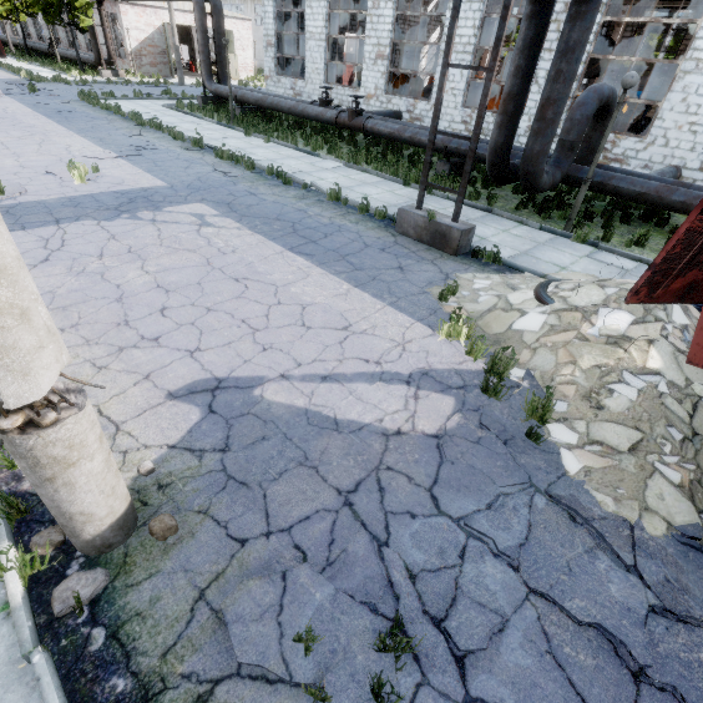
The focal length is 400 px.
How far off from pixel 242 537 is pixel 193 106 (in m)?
25.1

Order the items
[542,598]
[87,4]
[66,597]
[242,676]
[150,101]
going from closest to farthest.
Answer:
[242,676]
[66,597]
[542,598]
[150,101]
[87,4]

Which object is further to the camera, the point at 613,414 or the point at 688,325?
the point at 688,325

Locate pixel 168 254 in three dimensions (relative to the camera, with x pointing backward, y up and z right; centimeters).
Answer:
(-771, 184, -353)

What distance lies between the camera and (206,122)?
19809 mm

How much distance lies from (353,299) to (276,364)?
2.19m

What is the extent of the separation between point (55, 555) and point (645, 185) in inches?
551

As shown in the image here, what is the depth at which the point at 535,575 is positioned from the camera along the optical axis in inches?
131

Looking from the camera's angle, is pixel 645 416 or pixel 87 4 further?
pixel 87 4

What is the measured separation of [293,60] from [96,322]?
27.5 m

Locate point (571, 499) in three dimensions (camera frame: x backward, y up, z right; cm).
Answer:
(-395, -148, 219)

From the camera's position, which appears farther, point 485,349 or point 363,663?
point 485,349

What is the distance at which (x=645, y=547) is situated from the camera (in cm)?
355

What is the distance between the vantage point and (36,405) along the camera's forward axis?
2.51 meters

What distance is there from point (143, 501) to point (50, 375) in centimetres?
172

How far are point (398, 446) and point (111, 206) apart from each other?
929cm

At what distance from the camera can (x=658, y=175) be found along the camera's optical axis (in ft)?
38.9

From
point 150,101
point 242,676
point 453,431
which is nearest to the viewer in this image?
point 242,676

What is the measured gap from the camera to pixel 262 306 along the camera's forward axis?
6488mm

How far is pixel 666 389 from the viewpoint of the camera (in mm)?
4748

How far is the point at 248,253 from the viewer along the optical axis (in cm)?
806

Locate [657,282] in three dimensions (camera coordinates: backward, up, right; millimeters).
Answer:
(-4241, 713, 3193)

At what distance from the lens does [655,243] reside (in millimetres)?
10759
